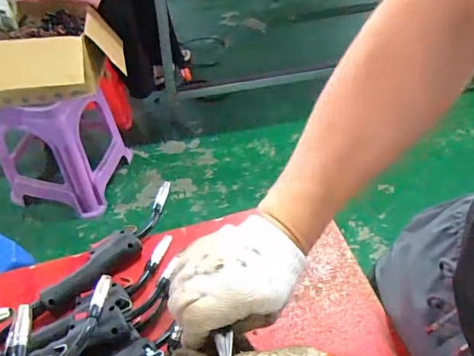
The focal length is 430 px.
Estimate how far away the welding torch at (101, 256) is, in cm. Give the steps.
Opposite edges: (33, 308), (170, 185)
True size ≈ 27.4 cm
Size in pixels = sqrt((170 - 33)^2 + (308 - 185)^2) = 184 px
Distance from the camera = focal length * true size / size in pixels = 430 * 27.4 / 184 = 64.0 cm
